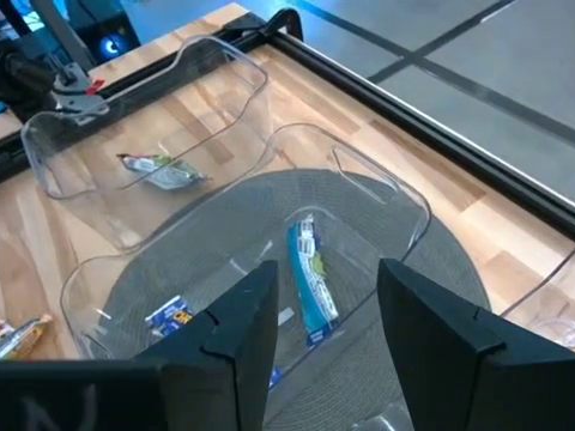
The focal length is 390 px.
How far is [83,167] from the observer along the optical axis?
21.75 inches

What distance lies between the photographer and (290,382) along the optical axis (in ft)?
1.079

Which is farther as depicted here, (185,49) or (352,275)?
(185,49)

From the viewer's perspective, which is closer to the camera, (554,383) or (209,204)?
(554,383)

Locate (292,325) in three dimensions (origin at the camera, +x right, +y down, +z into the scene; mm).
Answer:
(5, 100, 358)

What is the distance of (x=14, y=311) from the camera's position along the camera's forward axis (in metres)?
0.424

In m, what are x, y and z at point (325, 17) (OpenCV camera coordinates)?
(0.236, -1.232, 2.409)

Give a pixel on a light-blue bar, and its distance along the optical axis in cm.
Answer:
[310,278], 35.1 cm

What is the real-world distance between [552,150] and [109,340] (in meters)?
1.683

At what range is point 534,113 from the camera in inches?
63.71

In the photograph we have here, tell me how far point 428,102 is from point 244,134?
1480 millimetres

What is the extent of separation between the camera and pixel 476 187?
1.369 feet

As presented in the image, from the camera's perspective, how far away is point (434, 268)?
1.209ft

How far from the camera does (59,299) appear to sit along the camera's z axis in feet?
1.388

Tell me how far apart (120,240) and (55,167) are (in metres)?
0.194

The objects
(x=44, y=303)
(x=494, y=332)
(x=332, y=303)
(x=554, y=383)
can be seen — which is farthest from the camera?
(x=44, y=303)

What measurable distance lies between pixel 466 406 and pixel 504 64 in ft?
7.206

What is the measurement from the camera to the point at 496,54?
190.0 centimetres
